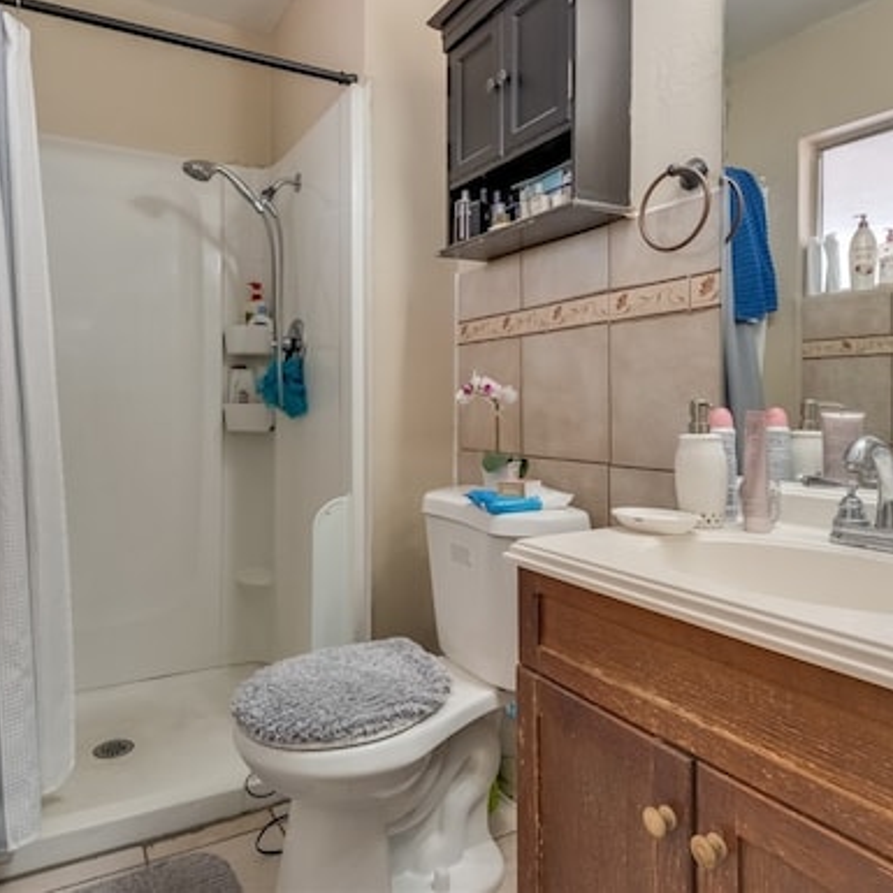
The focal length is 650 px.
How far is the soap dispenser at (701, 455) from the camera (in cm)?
106.9
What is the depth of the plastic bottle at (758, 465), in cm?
104.7
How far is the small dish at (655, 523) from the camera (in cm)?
104.2
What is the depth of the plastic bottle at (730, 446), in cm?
112.0
